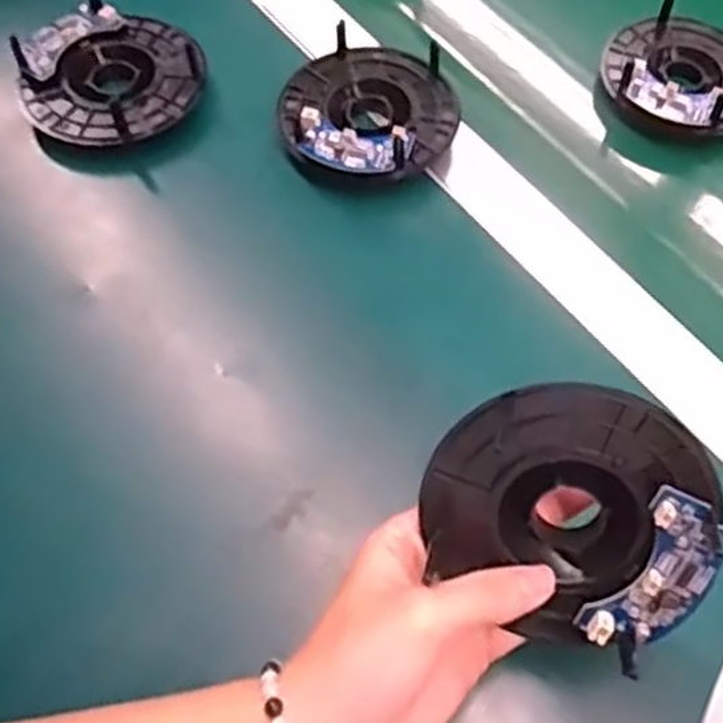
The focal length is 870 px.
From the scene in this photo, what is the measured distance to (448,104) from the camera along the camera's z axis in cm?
49.9

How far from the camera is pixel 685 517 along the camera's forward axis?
0.923 ft

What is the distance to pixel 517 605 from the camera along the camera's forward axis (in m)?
0.30

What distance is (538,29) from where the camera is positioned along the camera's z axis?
101.7 cm

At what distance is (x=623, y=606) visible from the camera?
300mm

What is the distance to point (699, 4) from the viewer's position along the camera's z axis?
99.2cm

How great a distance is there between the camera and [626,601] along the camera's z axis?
0.30 metres

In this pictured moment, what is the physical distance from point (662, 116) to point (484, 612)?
0.33m

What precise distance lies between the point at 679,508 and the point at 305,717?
138 mm

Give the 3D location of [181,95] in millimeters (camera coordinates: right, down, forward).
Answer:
(-101, -155, 508)

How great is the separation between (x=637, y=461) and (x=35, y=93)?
397 mm

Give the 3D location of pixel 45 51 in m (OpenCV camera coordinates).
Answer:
(-0.176, -0.177, 0.508)

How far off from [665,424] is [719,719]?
0.09m

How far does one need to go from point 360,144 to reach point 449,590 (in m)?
0.27

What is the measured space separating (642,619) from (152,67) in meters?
0.40

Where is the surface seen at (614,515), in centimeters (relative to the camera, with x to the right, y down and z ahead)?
(8.9, 5.3, 29.9)

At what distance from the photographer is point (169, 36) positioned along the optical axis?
526 mm

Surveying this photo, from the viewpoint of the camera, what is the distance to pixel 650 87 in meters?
0.49
